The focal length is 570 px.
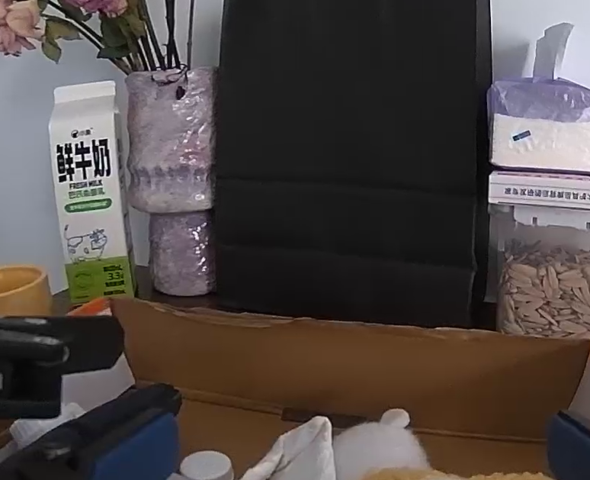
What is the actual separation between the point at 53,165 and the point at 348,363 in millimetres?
392

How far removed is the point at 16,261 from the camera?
0.919 metres

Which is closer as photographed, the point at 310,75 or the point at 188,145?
the point at 310,75

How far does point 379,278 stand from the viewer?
1.644ft

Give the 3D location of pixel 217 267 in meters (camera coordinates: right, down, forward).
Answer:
(-0.080, 0.028, 0.583)

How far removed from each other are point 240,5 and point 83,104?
19.4 cm

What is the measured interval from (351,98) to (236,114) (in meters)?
0.118

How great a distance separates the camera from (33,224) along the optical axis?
87.5 cm

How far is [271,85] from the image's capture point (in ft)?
1.706

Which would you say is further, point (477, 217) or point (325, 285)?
point (325, 285)

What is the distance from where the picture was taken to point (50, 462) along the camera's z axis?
8.2 cm

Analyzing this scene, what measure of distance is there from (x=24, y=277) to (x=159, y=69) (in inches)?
9.61

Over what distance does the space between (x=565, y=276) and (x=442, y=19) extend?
233 mm

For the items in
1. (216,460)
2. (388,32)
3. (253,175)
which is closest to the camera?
(216,460)

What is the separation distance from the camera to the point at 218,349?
370mm

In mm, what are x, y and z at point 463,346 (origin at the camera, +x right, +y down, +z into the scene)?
(96, 61, 310)

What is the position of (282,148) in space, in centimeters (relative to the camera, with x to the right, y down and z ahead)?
(-1.3, -8.5, 52.6)

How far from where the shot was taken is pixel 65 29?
555 millimetres

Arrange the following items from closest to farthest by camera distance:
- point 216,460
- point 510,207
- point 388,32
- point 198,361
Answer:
point 216,460 < point 198,361 < point 510,207 < point 388,32

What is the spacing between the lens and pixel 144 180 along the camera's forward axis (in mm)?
580

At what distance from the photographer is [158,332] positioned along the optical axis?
384mm

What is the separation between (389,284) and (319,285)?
0.070 metres

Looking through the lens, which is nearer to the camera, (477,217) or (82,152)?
(477,217)
